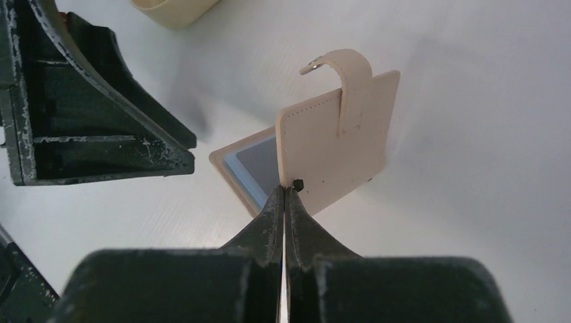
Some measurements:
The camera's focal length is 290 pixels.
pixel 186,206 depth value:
0.282 m
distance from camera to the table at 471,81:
0.215 m
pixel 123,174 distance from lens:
0.162 m
